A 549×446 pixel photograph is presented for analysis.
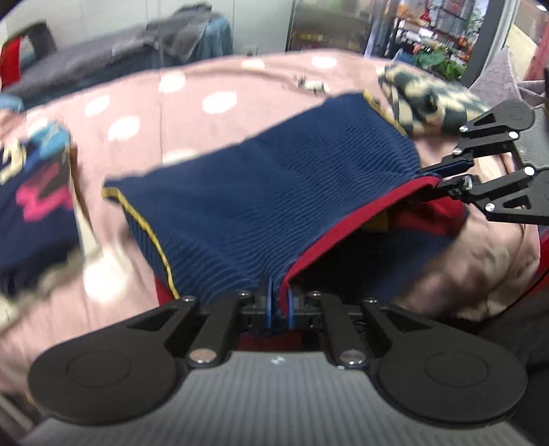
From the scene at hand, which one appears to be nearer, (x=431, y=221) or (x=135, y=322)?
(x=135, y=322)

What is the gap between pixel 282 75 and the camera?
52.5cm

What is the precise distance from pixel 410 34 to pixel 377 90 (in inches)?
140.14

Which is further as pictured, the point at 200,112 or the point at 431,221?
the point at 200,112

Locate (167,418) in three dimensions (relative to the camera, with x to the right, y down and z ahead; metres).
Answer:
(-0.023, 0.041, 0.037)

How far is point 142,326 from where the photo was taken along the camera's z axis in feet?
0.240

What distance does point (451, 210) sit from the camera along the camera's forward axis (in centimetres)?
26.3

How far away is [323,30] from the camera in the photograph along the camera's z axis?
0.841 metres

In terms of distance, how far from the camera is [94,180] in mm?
337

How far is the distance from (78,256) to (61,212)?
0.192 ft

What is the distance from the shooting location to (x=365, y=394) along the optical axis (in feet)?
0.149

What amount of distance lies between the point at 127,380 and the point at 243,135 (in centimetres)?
40.4

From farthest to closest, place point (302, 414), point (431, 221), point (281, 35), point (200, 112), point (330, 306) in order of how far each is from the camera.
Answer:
point (281, 35)
point (200, 112)
point (431, 221)
point (330, 306)
point (302, 414)

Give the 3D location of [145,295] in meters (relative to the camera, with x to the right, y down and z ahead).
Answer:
(-0.138, 0.079, 0.234)

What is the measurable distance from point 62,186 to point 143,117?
0.265 m

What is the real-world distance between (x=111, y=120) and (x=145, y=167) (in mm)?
223

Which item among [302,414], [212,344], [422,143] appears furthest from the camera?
[422,143]

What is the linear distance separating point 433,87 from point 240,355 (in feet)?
1.607

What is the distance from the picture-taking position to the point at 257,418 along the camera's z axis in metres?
0.040

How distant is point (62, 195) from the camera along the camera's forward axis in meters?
0.238

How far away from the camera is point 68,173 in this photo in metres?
0.253

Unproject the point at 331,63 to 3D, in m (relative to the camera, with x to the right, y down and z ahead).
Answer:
(0.142, -0.415, 0.570)

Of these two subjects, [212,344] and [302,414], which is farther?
[212,344]
